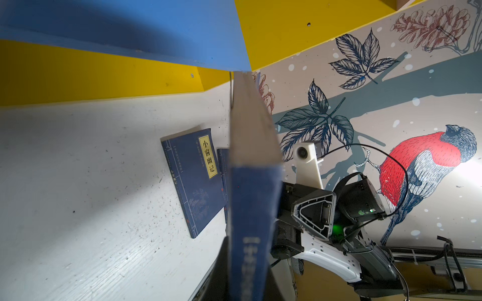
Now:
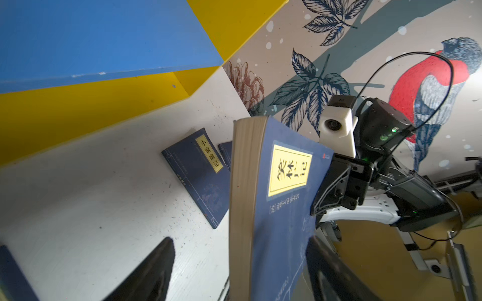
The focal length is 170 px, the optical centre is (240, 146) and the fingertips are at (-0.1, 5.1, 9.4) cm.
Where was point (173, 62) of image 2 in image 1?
[208, 59]
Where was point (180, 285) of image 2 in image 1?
[143, 295]
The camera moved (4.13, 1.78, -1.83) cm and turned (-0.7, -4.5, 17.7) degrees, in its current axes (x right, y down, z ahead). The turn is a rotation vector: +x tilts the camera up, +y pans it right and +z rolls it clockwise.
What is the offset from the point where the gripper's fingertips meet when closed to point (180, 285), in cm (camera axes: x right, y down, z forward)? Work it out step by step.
In image 1: (143, 295)
Lens distortion: small, but non-square pixels can throw off triangulation
Depth by eye ≈ 26.7 cm
Right of the camera ≈ -9.3 cm
Down from the camera ≈ 20.5 cm
Offset = (right, down, depth) - fingertips = (-9.3, 20.5, 26.7) - (-0.1, 5.1, 9.4) = (-9.2, 15.4, 17.3) cm
Would closing now pinch that exact spot? no
